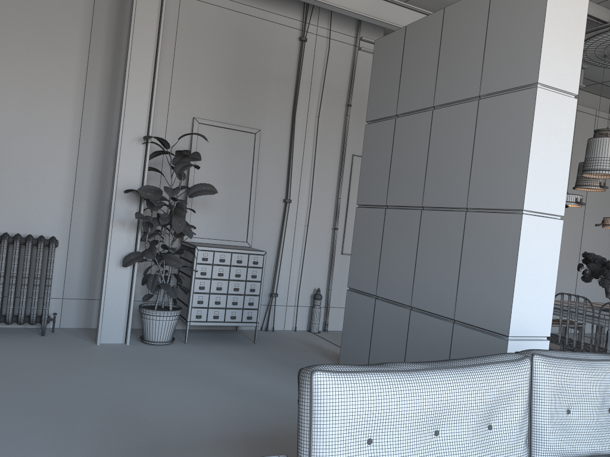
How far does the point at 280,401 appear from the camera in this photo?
405 centimetres

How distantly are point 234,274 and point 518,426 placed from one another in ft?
13.0

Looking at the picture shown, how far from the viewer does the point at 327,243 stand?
6905 millimetres

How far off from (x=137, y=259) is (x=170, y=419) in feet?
6.57

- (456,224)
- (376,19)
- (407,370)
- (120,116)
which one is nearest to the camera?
(407,370)

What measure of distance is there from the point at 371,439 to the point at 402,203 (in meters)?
2.99

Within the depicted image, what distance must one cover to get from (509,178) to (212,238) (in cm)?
356

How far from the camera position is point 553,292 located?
3557 millimetres

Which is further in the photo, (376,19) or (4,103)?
(376,19)

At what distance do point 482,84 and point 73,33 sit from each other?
4138 mm

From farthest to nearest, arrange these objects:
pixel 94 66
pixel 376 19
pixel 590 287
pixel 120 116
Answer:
pixel 590 287, pixel 376 19, pixel 94 66, pixel 120 116

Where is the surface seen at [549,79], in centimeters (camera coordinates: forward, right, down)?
(342, 159, -97)

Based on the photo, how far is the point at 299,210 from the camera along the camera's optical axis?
670cm

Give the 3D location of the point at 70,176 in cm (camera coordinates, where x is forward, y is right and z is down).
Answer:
(552, -245, -54)

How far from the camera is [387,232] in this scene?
4.70m

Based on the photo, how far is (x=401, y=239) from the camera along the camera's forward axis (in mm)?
4511

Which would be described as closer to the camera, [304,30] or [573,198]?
[573,198]

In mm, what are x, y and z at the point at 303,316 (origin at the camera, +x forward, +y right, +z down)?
(6811, -19, 1141)

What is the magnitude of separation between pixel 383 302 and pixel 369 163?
1345 mm

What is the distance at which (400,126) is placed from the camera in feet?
15.4

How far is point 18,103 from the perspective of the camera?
5.28 metres

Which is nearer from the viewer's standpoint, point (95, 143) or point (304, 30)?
point (95, 143)

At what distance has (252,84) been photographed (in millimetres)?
6329
